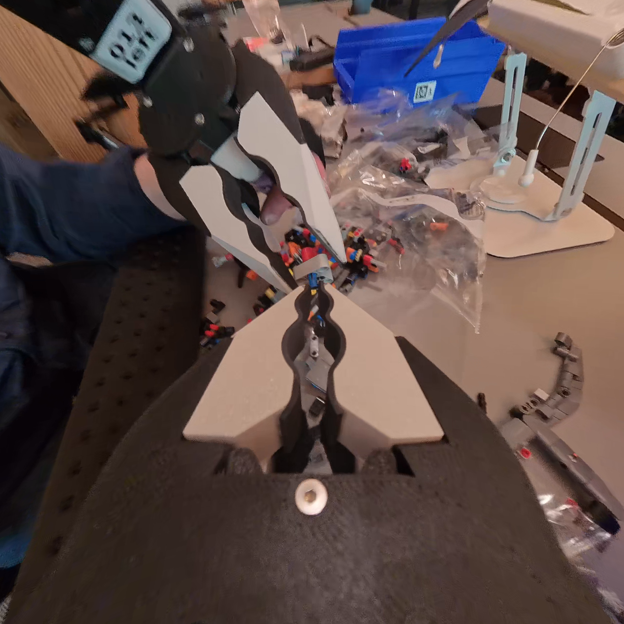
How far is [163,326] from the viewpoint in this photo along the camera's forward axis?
25.6 centimetres

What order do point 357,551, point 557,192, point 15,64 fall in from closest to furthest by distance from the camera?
1. point 357,551
2. point 557,192
3. point 15,64

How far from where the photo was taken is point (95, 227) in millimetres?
317

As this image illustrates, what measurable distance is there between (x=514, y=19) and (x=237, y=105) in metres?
0.31

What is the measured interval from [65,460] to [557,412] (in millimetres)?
368

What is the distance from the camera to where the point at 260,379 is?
0.08 m

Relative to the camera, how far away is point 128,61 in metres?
0.15

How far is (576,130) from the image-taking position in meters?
0.47

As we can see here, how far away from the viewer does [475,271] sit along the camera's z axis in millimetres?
229

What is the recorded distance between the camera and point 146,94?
16.5 cm

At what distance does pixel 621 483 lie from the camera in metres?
0.18

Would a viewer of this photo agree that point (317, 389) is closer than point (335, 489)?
No

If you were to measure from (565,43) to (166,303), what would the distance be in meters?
0.41

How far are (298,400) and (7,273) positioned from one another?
0.42 m

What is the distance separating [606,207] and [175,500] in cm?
53.4

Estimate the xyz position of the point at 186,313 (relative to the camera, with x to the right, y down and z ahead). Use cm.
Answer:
(-12.5, 0.2, 26.7)

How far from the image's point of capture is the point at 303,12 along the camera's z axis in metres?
1.24

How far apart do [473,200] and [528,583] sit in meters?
0.38

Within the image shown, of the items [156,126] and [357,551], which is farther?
[156,126]

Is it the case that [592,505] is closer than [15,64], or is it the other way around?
[592,505]

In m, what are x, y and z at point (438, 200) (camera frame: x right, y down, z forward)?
(0.130, -0.114, 0.274)

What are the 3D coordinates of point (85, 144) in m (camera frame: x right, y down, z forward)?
(-0.524, -0.387, 0.625)

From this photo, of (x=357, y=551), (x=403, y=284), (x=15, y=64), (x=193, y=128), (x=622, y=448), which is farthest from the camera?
(x=15, y=64)
